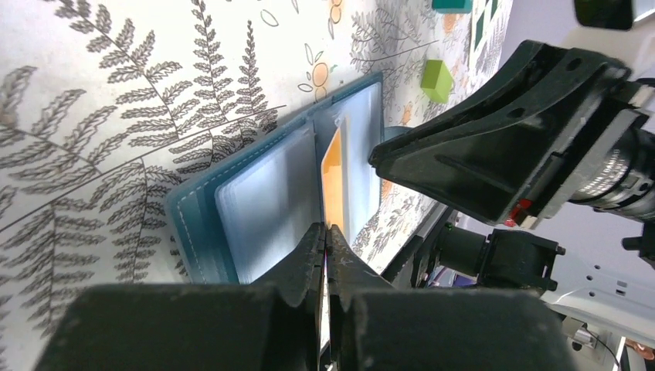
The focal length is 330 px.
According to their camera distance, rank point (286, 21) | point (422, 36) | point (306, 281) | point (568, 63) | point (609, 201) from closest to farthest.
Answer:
1. point (306, 281)
2. point (286, 21)
3. point (568, 63)
4. point (609, 201)
5. point (422, 36)

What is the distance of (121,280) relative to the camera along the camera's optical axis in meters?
0.101

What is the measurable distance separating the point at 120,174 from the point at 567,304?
479 millimetres

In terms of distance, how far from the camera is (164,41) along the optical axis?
0.094m

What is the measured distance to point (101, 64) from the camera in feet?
0.269

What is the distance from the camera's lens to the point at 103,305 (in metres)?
0.032

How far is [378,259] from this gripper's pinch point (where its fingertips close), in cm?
17.1

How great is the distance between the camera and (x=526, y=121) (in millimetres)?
169

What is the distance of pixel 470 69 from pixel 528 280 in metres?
0.275

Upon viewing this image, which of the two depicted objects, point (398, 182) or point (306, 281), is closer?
point (306, 281)

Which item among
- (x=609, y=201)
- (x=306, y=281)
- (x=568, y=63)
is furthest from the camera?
(x=609, y=201)

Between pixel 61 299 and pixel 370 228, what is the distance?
20.9cm

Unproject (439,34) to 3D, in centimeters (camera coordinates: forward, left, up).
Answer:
(28.9, -9.6, 13.5)

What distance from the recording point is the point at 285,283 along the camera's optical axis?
0.080 m

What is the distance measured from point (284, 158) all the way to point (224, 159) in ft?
0.078

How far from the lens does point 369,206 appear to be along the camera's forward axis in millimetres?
234

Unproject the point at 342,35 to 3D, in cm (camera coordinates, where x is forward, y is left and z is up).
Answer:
(16.7, -0.7, 7.7)

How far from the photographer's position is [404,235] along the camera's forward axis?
0.361 metres

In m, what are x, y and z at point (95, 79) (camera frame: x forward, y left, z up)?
(0.082, 0.058, 0.027)

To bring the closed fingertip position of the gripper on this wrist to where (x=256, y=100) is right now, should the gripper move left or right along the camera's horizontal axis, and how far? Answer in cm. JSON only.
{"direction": "left", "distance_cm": 2.6}

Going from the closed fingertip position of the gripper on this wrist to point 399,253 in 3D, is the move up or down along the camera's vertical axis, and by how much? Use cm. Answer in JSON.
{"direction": "down", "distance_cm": 5.8}

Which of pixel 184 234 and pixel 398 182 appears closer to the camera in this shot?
pixel 184 234

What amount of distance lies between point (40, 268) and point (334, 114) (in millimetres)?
120

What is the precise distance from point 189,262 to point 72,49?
70 millimetres

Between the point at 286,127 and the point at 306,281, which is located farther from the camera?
the point at 286,127

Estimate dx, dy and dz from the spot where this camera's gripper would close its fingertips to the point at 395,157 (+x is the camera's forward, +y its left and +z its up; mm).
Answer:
(41, -40, 37)

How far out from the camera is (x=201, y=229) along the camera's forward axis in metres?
0.112
